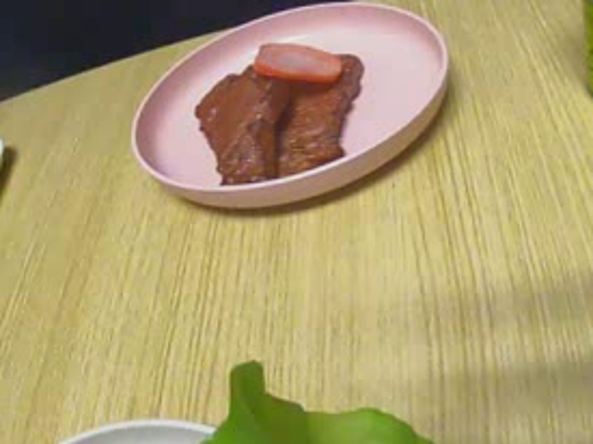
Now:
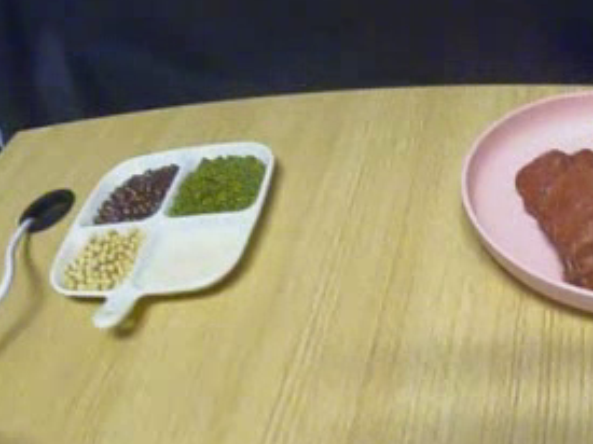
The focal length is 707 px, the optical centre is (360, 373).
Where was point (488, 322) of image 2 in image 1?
[161, 241]
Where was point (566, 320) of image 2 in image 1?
[229, 221]
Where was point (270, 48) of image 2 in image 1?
[27, 51]
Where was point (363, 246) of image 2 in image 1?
[66, 203]
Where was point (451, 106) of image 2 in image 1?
[161, 63]
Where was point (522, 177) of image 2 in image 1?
[201, 105]
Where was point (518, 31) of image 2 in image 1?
out of view
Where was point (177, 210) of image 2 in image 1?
out of view
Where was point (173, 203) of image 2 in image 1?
out of view
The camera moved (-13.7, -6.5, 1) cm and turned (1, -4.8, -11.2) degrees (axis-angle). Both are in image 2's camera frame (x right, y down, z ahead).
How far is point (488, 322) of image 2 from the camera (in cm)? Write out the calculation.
Match in image 1: (161, 241)
Lens distortion: too large to triangulate
Estimated depth ~ 39.2 cm
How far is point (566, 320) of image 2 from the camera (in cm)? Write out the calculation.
Match in image 1: (229, 221)
Lens distortion: too large to triangulate
Estimated depth ~ 38.1 cm
